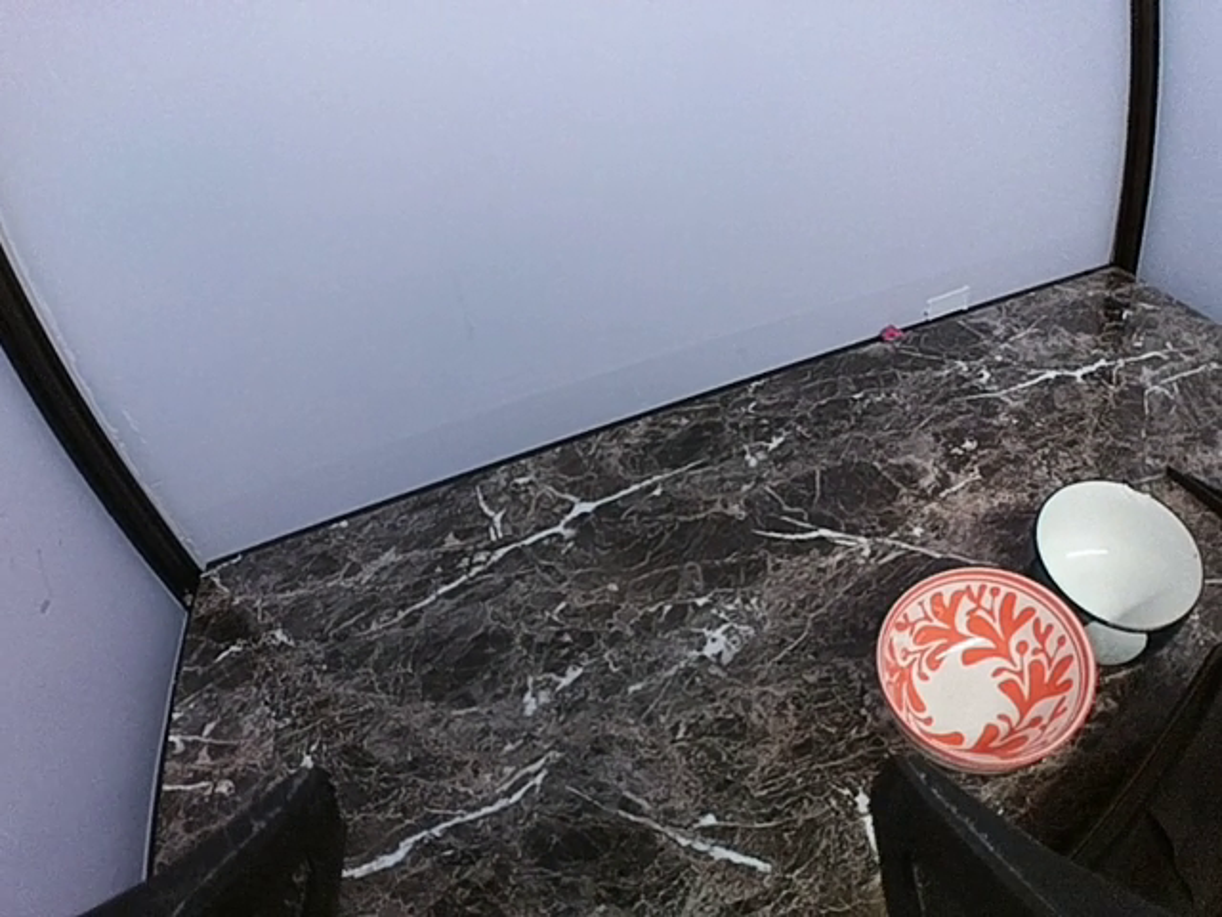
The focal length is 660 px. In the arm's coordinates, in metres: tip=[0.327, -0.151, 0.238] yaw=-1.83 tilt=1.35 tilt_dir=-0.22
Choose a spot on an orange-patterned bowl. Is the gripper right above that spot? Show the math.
Orange-patterned bowl: pixel (986, 660)
Going straight down, the gripper lands: below the image
Error right in the image ≈ 0.171 m
Error up in the image ≈ 0.135 m
Image right, in the arm's axes = (cos(yaw), sin(yaw)) = (cos(-1.83), sin(-1.83)) = (-0.256, -0.967)
Image up, in the arm's axes = (-sin(yaw), cos(yaw)) = (0.967, -0.256)
Move = error right × image right + error up × image up = 0.171 × (-0.256, -0.967) + 0.135 × (0.967, -0.256) = (0.087, -0.200) m
Target = tip + move = (0.327, -0.151) + (0.087, -0.200) = (0.414, -0.351) m
Length of the move = √(0.087² + (-0.200)²) = 0.218 m
Lined up (within 0.02 m)? 0.218 ≥ 0.02, so no
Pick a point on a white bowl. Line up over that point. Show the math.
White bowl: pixel (1117, 553)
Going straight down, the gripper lands: below the image
Error right in the image ≈ 0.280 m
Error up in the image ≈ 0.170 m
Image right, in the arm's axes = (cos(yaw), sin(yaw)) = (cos(-1.83), sin(-1.83)) = (-0.256, -0.967)
Image up, in the arm's axes = (-sin(yaw), cos(yaw)) = (0.967, -0.256)
Move = error right × image right + error up × image up = 0.280 × (-0.256, -0.967) + 0.170 × (0.967, -0.256) = (0.093, -0.314) m
Target = tip + move = (0.327, -0.151) + (0.093, -0.314) = (0.420, -0.465) m
Length of the move = √(0.093² + (-0.314)²) = 0.327 m
Already lined up (within 0.02 m)? 0.327 ≥ 0.02, so no
